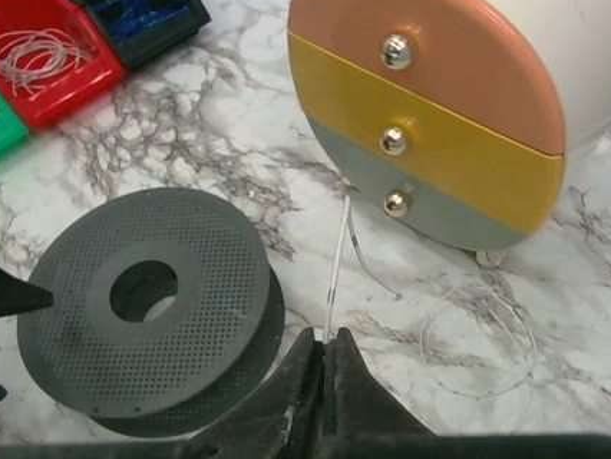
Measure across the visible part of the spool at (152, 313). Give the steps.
Physical size ≈ 19.2 cm
Endpoints: (46, 392), (259, 236)
Size in the image = √((259 − 46)² + (392 − 236)²) = 264 px
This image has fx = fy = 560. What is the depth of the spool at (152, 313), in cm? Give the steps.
Distance = focal length × physical size / size in the image = 560 × 19.2 / 264 = 40.7 cm
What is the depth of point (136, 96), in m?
0.65
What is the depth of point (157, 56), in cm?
67.7
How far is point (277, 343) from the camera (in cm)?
46.8
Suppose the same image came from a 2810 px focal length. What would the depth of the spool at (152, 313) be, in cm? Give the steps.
Distance = focal length × physical size / size in the image = 2810 × 19.2 / 264 = 204.4 cm
